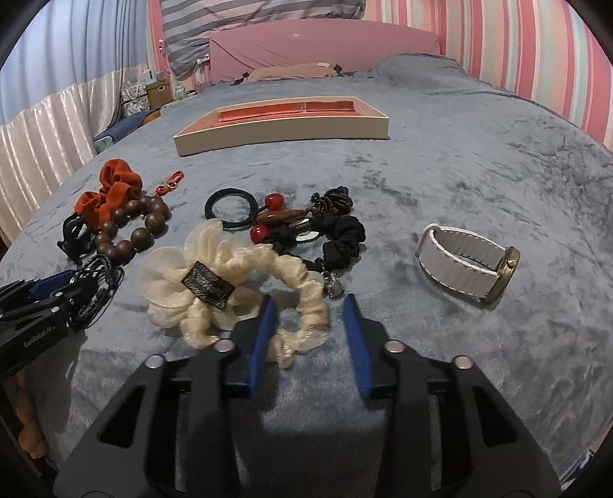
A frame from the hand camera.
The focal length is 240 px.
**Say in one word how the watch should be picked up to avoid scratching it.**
Gently

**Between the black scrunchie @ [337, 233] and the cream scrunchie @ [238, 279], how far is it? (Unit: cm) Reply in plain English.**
My estimate is 7.6 centimeters.

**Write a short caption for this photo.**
A robot gripper reaches toward hair ties and a wristwatch spread out on a grey surface.

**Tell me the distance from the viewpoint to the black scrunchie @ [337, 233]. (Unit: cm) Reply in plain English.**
Its depth is about 16.0 centimeters.

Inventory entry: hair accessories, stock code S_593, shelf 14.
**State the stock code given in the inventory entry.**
The stock code is S_593.

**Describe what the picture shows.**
A black gripper is held over a grey cloth-like surface with hair accessories, beads, a watch and an open shallow box, with striped curtains behind.

